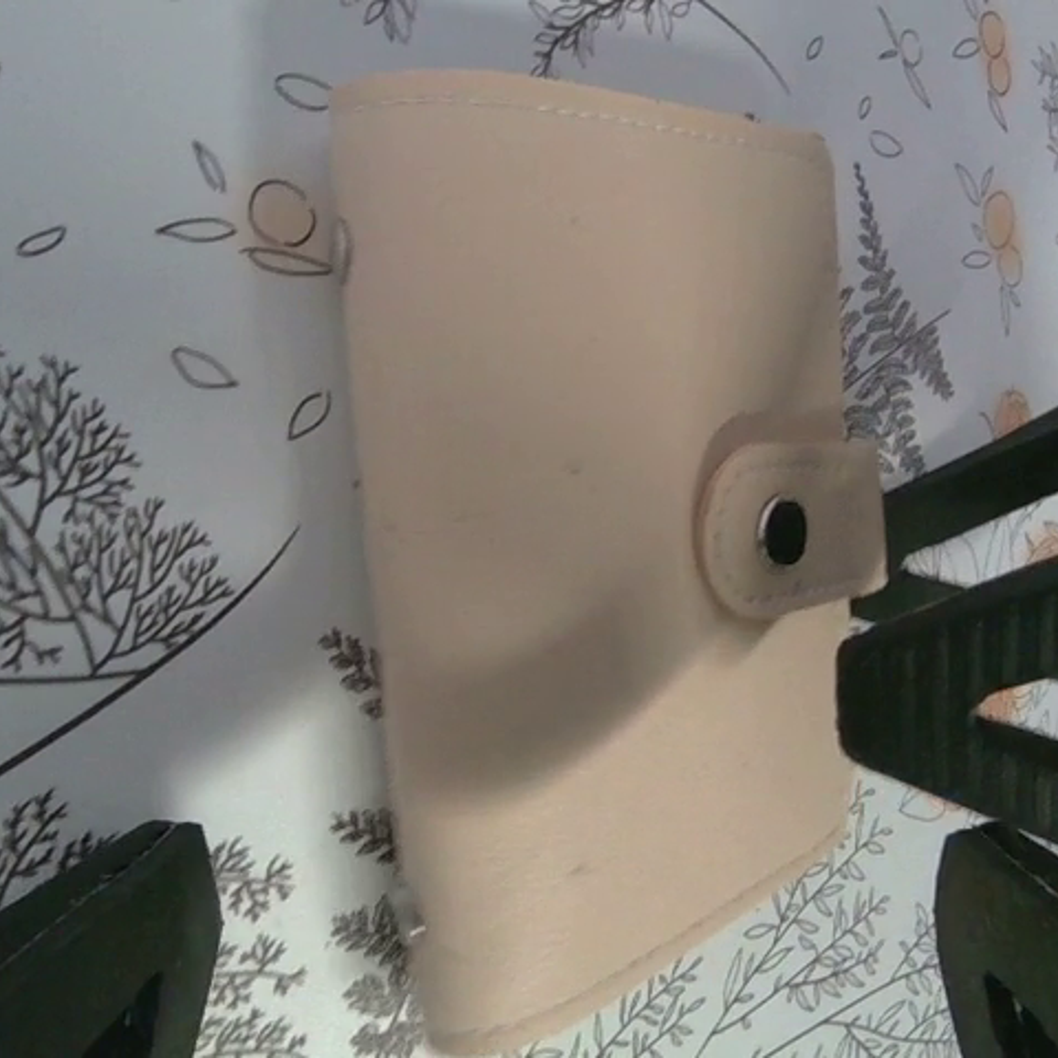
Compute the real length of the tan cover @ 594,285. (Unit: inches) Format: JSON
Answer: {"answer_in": 4.1}
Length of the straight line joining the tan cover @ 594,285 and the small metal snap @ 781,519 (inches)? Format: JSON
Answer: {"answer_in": 1.5}
